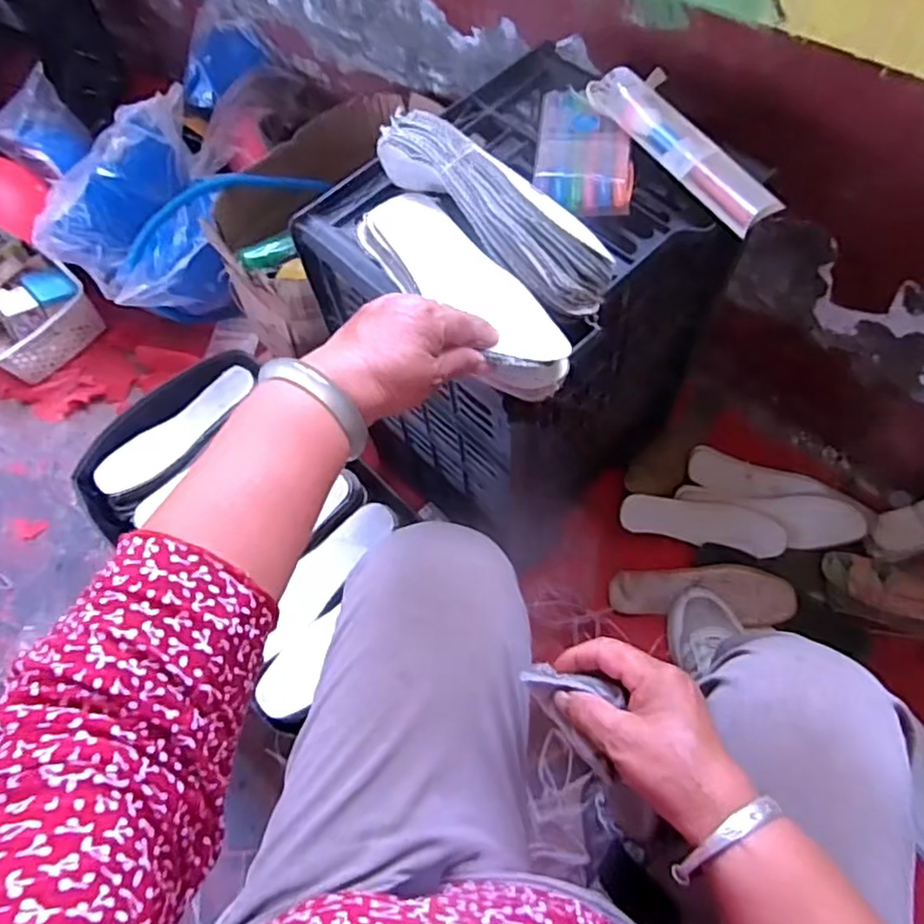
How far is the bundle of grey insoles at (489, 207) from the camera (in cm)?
52.4
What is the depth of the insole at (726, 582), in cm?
86.9
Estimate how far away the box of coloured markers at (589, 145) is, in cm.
58.9
